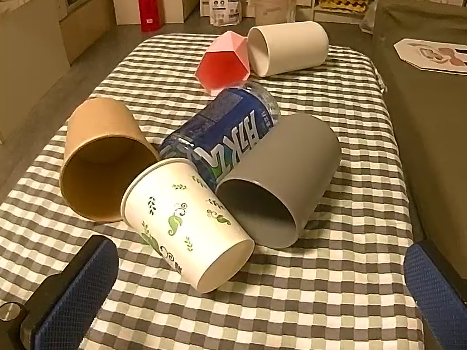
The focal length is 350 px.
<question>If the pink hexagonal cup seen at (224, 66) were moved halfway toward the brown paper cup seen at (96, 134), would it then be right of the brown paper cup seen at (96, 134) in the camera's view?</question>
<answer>yes</answer>
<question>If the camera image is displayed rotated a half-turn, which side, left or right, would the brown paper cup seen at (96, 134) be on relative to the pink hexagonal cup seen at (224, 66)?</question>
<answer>right</answer>
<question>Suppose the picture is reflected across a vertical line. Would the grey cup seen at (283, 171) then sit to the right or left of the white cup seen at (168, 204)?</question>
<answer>left</answer>
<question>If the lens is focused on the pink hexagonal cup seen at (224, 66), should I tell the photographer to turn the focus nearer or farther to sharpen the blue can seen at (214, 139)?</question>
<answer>nearer</answer>
